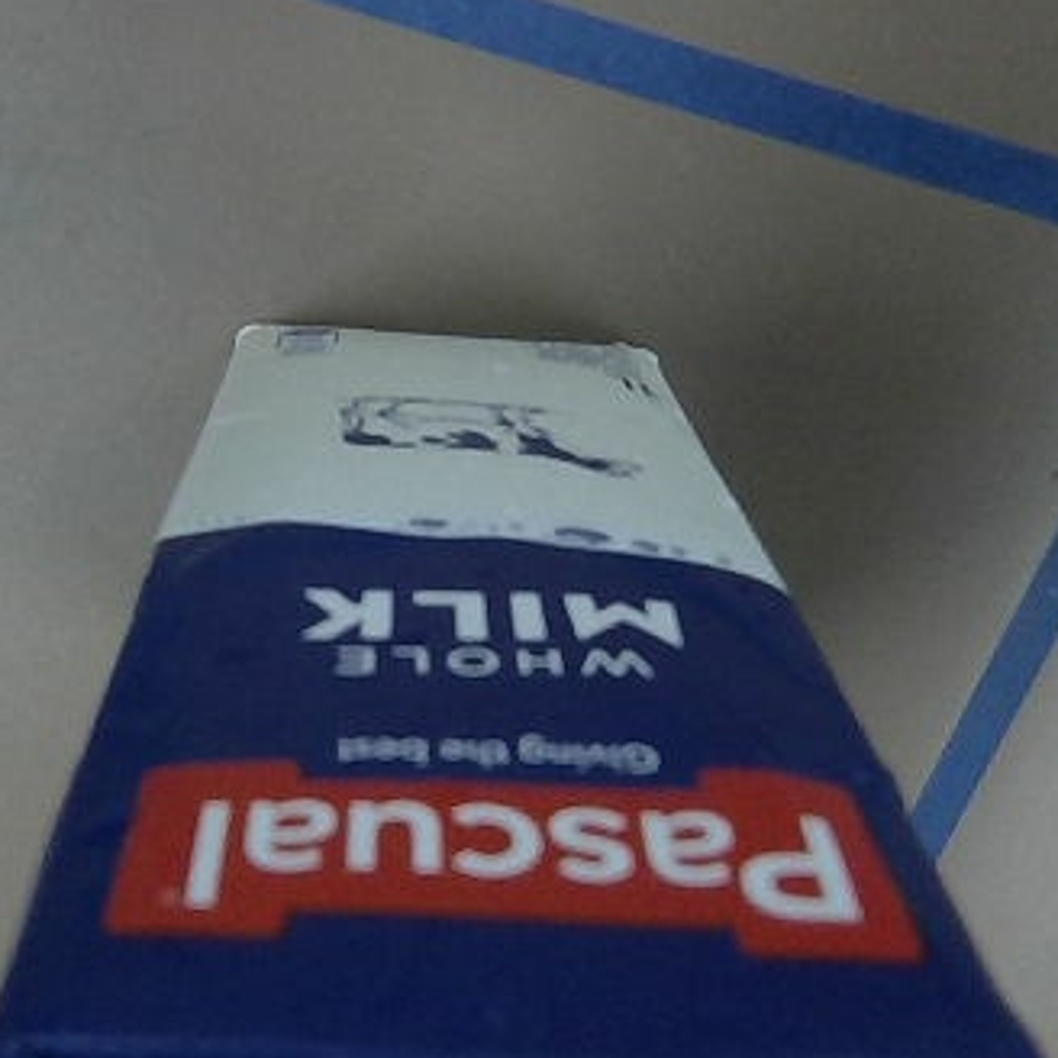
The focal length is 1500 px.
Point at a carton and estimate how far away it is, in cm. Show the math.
Location: (482, 827)
Endpoints: (49, 854), (924, 854)
Span in pixels = 924 - 49 = 875 px
Physical span ~ 6.7 cm
Distance from the camera = focal length * physical span / span in pixels = 1500 * 6.7 / 875 = 11.5 cm
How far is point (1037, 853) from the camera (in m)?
0.30
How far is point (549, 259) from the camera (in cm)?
25.6
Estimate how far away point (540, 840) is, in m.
0.12
